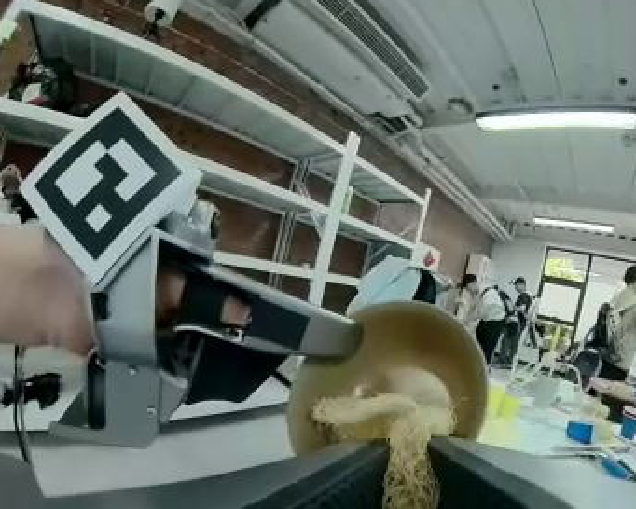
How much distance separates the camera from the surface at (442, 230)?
3886 mm
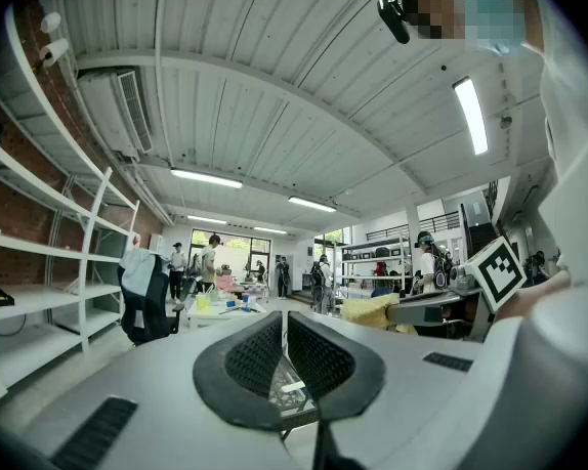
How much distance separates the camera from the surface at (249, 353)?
67 mm
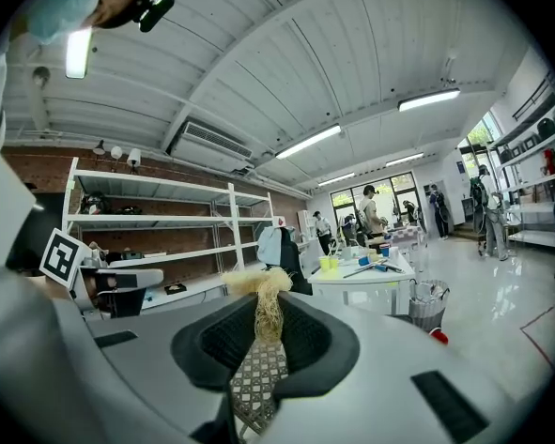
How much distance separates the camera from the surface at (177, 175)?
2018 mm
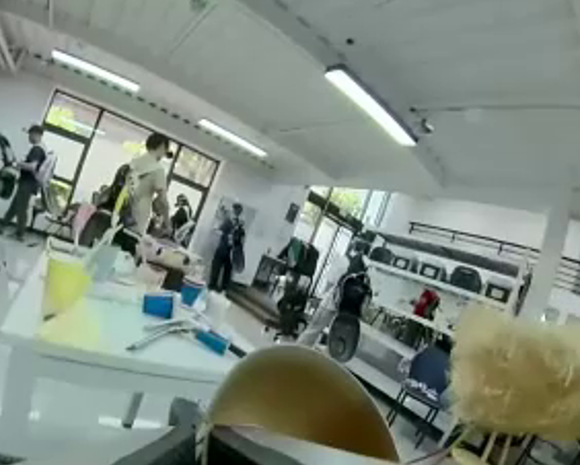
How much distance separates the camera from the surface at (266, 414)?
133 mm
